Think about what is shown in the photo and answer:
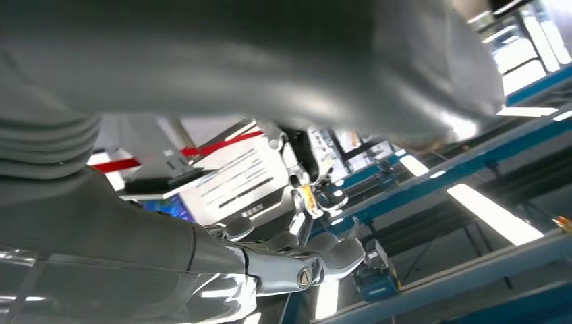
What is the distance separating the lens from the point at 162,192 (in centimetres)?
120.5

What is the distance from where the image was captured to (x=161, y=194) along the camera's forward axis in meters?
1.200
